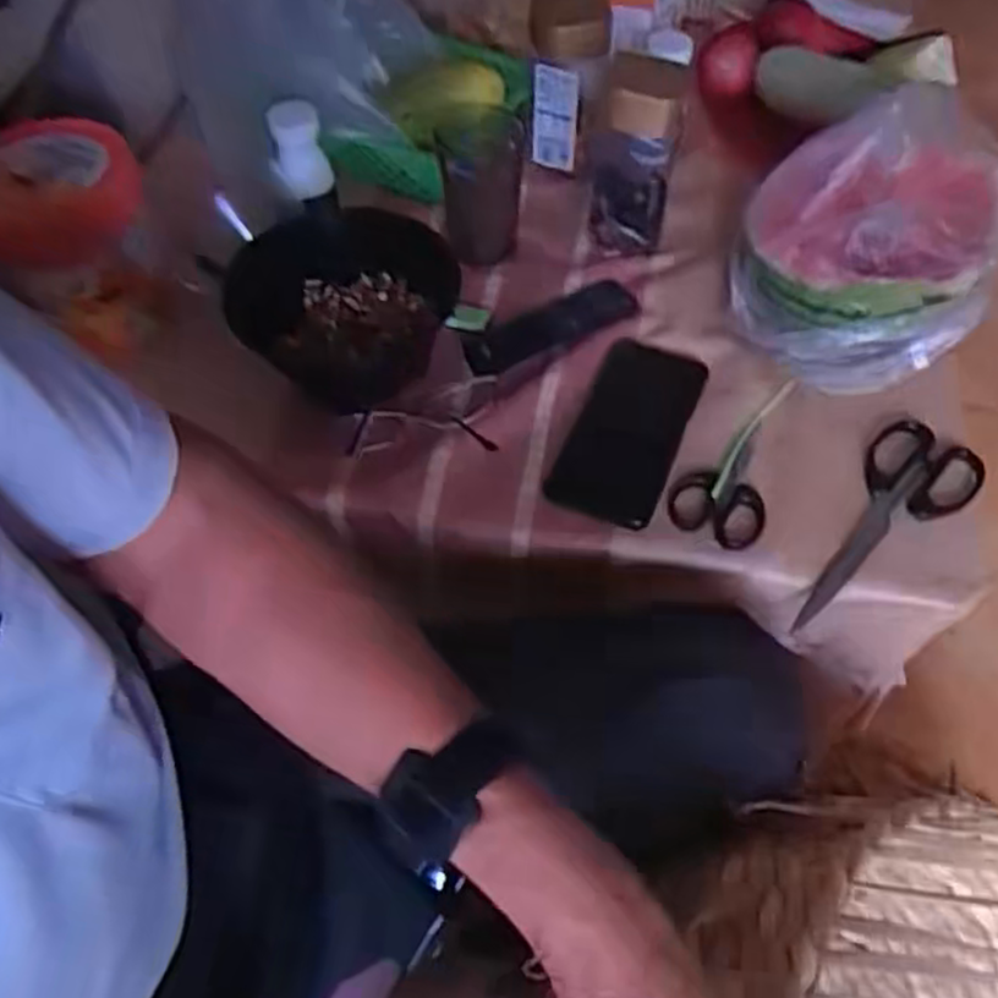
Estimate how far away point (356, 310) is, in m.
0.67
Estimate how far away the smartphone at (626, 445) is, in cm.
66.6
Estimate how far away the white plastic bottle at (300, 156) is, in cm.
73.7
